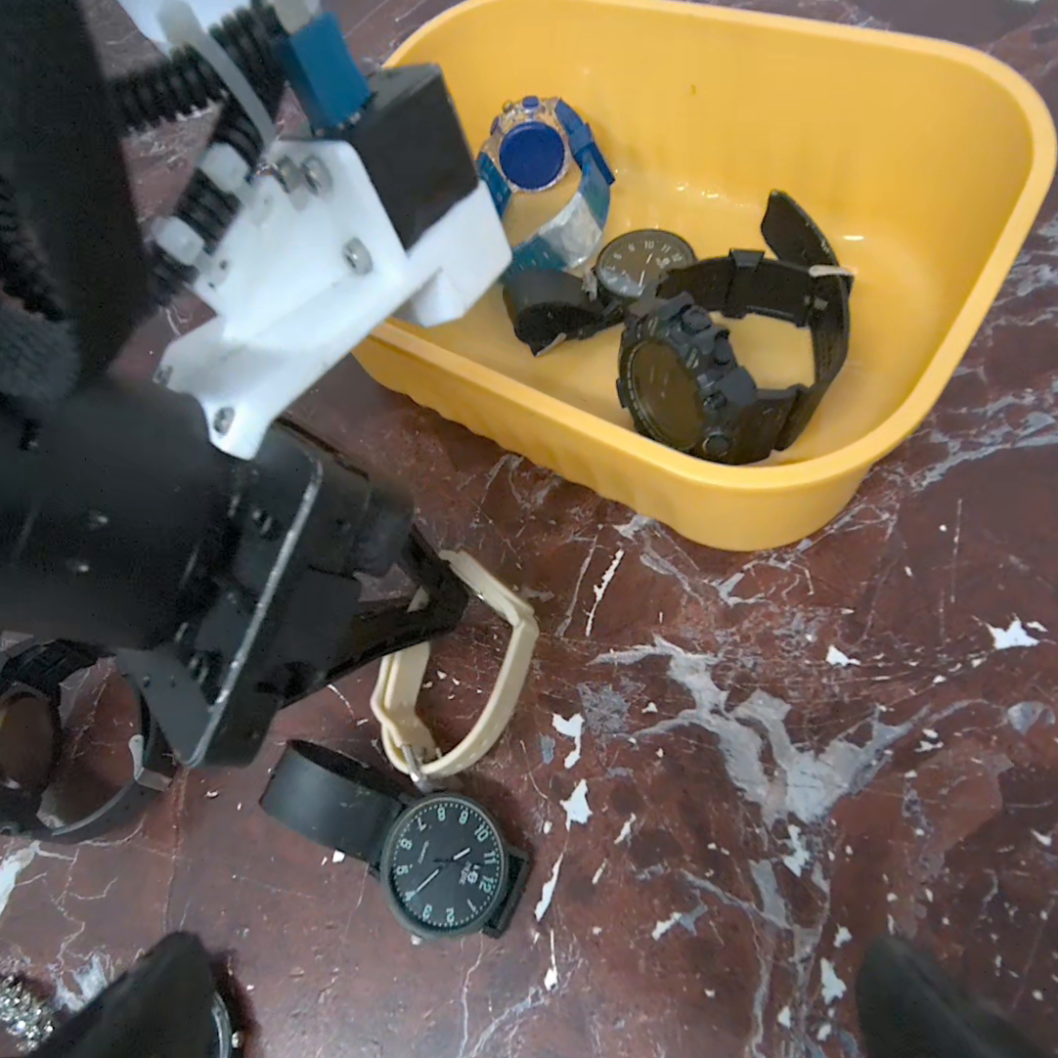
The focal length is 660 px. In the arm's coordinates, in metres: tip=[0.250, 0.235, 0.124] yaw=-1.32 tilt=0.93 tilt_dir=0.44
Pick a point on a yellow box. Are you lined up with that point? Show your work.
Yellow box: pixel (1034, 149)
Going straight down, the gripper lands at: (626, 942)
Error right in the image: about 0.134 m
Error up in the image: about 0.190 m
Image right, in the arm's axes = (cos(yaw), sin(yaw)) = (cos(-1.32), sin(-1.32)) = (0.248, -0.969)
Image up, in the arm's axes = (-sin(yaw), cos(yaw)) = (0.969, 0.248)
Move = error right * image right + error up * image up = 0.134 * (0.248, -0.969) + 0.190 * (0.969, 0.248) = (0.217, -0.083) m
Target = tip + move = (0.250, 0.235) + (0.217, -0.083) = (0.467, 0.152) m
Distance to move = sqrt(0.217^2 + (-0.083)^2) = 0.232 m
Lined up (within 0.02 m)? 0.232 >= 0.02, so no
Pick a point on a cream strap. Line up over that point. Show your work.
Cream strap: pixel (455, 666)
Going straight down, the gripper lands at: (626, 942)
Error right in the image: about -0.057 m
Error up in the image: about 0.084 m
Image right, in the arm's axes = (cos(yaw), sin(yaw)) = (cos(-1.32), sin(-1.32)) = (0.248, -0.969)
Image up, in the arm's axes = (-sin(yaw), cos(yaw)) = (0.969, 0.248)
Move = error right * image right + error up * image up = -0.057 * (0.248, -0.969) + 0.084 * (0.969, 0.248) = (0.067, 0.076) m
Target = tip + move = (0.250, 0.235) + (0.067, 0.076) = (0.317, 0.311) m
Distance to move = sqrt(0.067^2 + 0.076^2) = 0.101 m
Lined up to begin with (within 0.02 m)? 0.101 >= 0.02, so no
